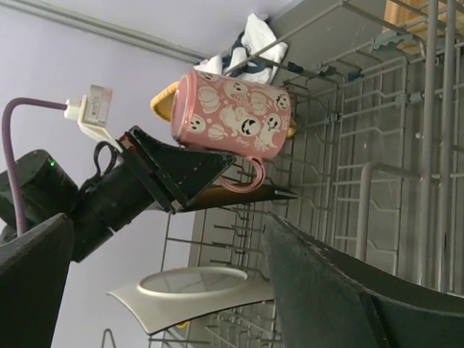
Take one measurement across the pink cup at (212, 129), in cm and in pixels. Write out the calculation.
Actual span ≈ 12.6 cm
Endpoints: (171, 121), (282, 144)
Span in the image = √((282 − 171)² + (144 − 121)²) = 113 px
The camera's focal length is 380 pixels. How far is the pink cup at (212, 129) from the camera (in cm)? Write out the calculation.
Depth = focal length × actual span / span in the image = 380 × 12.6 / 113 = 42.4 cm
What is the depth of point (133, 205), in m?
0.393
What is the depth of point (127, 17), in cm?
92.7
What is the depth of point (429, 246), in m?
0.375
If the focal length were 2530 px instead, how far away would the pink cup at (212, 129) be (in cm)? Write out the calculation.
Depth = focal length × actual span / span in the image = 2530 × 12.6 / 113 = 282.1 cm
